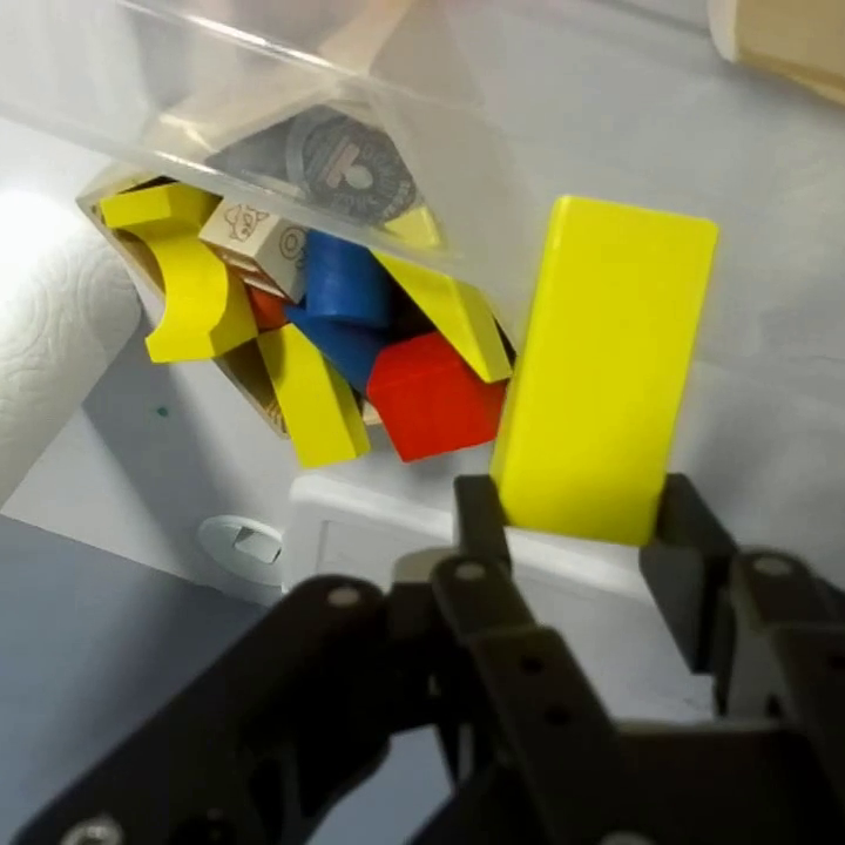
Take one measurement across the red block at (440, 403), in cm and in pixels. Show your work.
Real span: about 4.4 cm
Edges: (419, 335), (455, 451)
Apparent span = sqrt((455 - 419)^2 + (451 - 335)^2) = 121 px
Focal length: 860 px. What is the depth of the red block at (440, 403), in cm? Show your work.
Depth = focal length * real span / apparent span = 860 * 4.4 / 121 = 31.3 cm
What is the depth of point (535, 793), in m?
0.07
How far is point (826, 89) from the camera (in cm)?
26.7
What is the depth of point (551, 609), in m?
0.53
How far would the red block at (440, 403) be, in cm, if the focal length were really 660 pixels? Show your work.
Depth = focal length * real span / apparent span = 660 * 4.4 / 121 = 24.0 cm
